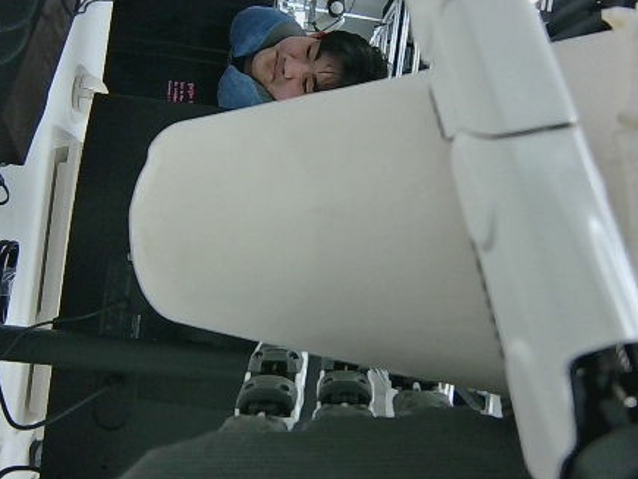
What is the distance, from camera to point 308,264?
121 mm

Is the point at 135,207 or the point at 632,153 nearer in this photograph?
the point at 632,153

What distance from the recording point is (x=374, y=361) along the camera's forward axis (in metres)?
0.13

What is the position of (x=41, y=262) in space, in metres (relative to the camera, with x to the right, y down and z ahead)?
(-0.397, 0.033, 1.001)

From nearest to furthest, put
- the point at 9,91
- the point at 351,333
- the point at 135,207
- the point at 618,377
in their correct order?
the point at 618,377, the point at 351,333, the point at 135,207, the point at 9,91

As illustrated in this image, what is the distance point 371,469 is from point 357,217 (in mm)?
41

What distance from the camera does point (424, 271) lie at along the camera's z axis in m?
0.11

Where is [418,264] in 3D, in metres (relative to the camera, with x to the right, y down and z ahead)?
(0.016, 0.004, 0.109)

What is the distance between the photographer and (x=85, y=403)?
772 millimetres

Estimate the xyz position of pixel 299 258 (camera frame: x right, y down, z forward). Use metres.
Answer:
(-0.003, 0.003, 0.122)

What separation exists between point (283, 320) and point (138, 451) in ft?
2.31

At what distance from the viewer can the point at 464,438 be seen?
10.0 centimetres

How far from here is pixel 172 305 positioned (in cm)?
14.4

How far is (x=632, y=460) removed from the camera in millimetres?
72

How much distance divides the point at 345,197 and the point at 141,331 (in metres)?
0.68

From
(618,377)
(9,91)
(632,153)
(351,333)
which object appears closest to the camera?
(618,377)

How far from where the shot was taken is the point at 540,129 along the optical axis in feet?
0.28

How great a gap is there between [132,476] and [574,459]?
0.187 ft

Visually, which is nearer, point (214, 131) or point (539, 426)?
point (539, 426)

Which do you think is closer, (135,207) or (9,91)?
(135,207)

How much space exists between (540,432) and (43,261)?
1021mm

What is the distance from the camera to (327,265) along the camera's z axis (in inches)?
4.68

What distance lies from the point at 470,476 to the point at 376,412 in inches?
2.54
